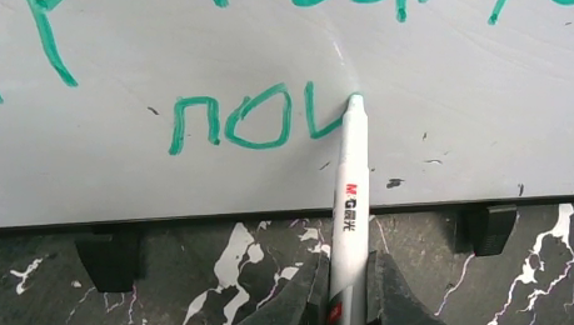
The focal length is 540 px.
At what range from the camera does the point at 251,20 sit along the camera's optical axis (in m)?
0.15

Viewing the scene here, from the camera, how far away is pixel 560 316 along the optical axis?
246 millimetres

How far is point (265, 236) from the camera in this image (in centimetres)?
24.4

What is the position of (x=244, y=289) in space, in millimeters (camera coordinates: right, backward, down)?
(-18, -241, 56)

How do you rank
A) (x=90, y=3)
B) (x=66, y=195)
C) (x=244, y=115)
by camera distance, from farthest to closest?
(x=66, y=195)
(x=244, y=115)
(x=90, y=3)

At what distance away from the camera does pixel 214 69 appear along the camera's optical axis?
0.540 feet

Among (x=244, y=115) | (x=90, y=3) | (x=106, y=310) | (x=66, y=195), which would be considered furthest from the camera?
(x=106, y=310)

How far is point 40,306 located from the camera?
0.24m

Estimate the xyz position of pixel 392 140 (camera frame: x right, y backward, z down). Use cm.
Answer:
(3.8, -19.1, -0.8)

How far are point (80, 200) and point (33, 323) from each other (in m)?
0.07

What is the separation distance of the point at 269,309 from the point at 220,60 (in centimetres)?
8.4

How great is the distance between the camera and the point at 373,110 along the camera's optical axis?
0.590 feet

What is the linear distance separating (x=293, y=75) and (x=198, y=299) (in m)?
0.12

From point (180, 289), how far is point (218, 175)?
0.07 meters

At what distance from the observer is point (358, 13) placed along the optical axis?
0.15 metres

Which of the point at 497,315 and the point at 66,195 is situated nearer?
the point at 66,195

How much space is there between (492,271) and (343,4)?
0.524 feet

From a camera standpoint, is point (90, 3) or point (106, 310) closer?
point (90, 3)

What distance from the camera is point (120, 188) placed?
0.661 feet

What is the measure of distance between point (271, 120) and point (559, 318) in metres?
0.18

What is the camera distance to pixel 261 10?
0.15 m

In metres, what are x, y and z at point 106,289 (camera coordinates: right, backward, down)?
(-0.069, -0.222, 0.050)

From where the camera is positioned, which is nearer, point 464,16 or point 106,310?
point 464,16
